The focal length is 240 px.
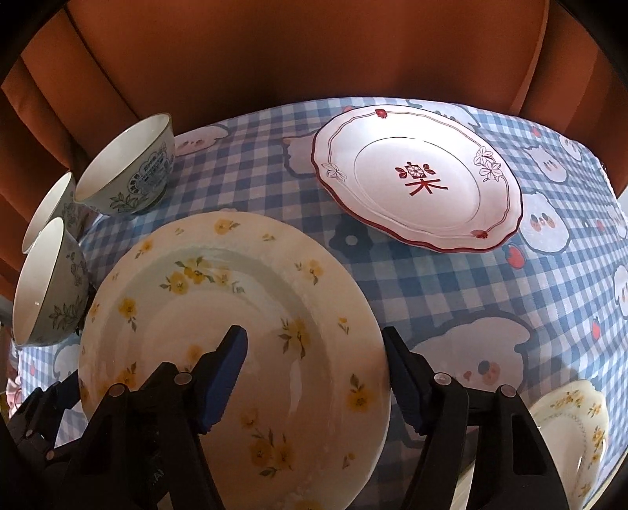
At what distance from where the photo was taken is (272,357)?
0.123 meters

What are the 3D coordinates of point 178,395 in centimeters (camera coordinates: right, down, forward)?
(-4.4, 4.1, 6.2)

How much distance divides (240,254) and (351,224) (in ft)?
0.273

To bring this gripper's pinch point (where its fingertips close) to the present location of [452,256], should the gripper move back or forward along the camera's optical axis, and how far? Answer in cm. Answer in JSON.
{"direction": "forward", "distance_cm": 2.4}

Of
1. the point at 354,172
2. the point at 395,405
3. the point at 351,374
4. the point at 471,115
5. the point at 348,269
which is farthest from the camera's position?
the point at 471,115

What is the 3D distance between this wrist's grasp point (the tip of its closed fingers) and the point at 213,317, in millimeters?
62

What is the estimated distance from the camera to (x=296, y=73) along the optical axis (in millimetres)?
225

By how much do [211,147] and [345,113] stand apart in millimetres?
158

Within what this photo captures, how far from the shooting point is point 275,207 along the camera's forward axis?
186 millimetres

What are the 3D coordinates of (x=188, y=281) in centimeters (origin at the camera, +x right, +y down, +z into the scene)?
(-8.0, 0.8, 14.3)

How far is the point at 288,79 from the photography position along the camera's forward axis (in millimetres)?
232

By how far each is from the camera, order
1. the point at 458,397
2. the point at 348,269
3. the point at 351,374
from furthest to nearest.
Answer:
the point at 348,269 > the point at 351,374 > the point at 458,397

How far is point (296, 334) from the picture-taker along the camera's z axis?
121 mm

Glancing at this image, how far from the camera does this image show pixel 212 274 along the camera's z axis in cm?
14.2

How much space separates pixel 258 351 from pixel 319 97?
0.307m

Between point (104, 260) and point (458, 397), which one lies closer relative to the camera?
point (458, 397)

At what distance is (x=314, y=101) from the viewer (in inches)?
10.09

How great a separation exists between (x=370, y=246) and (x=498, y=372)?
12.6cm

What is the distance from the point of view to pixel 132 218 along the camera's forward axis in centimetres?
20.6

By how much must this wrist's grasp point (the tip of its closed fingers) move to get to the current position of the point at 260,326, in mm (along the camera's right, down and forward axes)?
(-30, -4, 2)

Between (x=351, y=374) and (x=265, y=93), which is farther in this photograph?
(x=265, y=93)

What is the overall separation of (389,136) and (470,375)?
0.211 m

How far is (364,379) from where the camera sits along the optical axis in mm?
93

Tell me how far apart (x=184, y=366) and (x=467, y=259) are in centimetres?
20.7

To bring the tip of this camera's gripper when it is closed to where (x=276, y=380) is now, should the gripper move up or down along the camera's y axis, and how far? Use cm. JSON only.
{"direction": "down", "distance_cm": 2.2}

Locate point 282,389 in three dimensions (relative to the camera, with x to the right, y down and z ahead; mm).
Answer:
(-15, 63, 115)

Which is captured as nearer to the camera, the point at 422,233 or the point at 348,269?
the point at 422,233
